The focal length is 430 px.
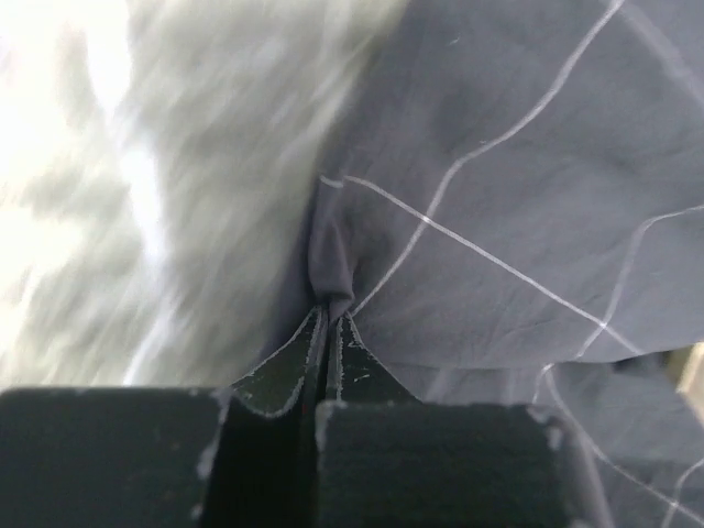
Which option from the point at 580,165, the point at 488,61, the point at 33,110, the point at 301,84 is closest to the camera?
the point at 33,110

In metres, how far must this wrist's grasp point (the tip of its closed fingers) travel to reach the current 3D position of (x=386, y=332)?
0.025

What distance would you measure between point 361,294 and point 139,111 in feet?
0.292

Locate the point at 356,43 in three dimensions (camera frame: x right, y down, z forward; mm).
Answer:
(2, -68, 131)

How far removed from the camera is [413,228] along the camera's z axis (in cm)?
15.7

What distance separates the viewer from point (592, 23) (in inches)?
6.31

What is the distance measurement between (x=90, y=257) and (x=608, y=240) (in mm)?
203

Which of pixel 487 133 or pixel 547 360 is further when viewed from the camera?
pixel 547 360

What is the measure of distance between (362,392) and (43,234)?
0.088 metres

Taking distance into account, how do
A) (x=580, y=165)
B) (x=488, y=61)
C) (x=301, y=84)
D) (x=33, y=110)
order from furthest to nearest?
(x=580, y=165)
(x=488, y=61)
(x=301, y=84)
(x=33, y=110)

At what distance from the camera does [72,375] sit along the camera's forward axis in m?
0.119

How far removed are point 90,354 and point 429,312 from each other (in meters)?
0.115

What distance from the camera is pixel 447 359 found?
0.177 m

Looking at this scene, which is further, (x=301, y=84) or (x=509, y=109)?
(x=509, y=109)

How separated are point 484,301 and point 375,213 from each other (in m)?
0.063

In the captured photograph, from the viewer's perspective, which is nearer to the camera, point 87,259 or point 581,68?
point 87,259

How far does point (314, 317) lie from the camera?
0.434ft

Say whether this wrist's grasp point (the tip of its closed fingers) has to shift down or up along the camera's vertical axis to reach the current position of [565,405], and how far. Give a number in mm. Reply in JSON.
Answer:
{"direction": "down", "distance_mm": 52}

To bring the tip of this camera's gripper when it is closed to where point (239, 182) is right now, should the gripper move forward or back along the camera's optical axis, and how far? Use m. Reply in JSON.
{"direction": "back", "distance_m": 0.024}

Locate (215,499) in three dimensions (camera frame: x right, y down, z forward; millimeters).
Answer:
(-12, 20, 37)

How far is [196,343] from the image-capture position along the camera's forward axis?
134 millimetres

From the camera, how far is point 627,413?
0.226m

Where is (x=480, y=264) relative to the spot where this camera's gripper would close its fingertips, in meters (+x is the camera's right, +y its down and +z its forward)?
(0.058, -0.019, 0.023)

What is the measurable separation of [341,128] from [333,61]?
2.0 cm

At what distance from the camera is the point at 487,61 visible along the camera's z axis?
0.150 metres

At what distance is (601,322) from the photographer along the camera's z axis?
20.2 centimetres

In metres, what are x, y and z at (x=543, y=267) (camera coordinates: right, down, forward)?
(0.083, 0.000, 0.184)
